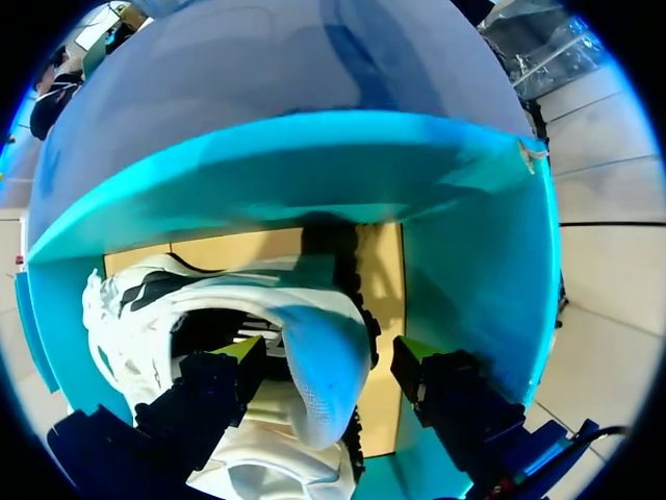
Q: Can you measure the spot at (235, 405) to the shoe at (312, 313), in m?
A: 0.047 meters
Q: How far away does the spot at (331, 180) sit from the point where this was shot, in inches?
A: 2.5 inches
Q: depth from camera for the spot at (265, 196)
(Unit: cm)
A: 7.3 centimeters
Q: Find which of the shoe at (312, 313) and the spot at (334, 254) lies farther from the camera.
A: the spot at (334, 254)
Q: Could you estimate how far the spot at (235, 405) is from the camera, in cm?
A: 5.8 centimeters
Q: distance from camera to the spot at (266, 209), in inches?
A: 3.8 inches
